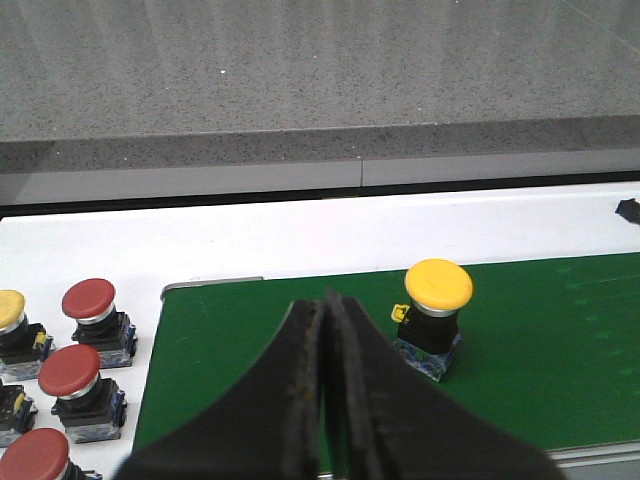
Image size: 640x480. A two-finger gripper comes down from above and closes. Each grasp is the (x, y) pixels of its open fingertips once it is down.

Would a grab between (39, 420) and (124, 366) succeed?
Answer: Yes

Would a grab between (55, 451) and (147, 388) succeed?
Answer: No

